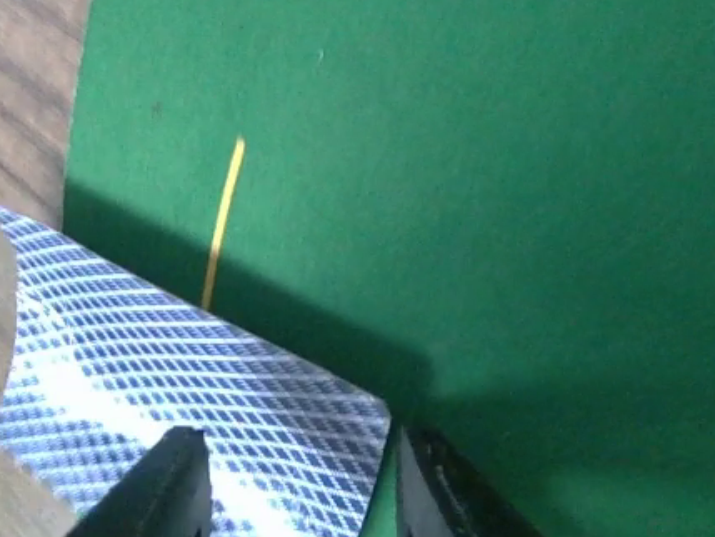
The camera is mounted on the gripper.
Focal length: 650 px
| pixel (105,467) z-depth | 12.2 centimeters |
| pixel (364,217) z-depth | 9.1 centimeters |
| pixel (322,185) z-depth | 9.3 centimeters |
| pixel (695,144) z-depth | 7.1 centimeters |
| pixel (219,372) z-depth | 10.7 centimeters |
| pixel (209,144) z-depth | 9.9 centimeters |
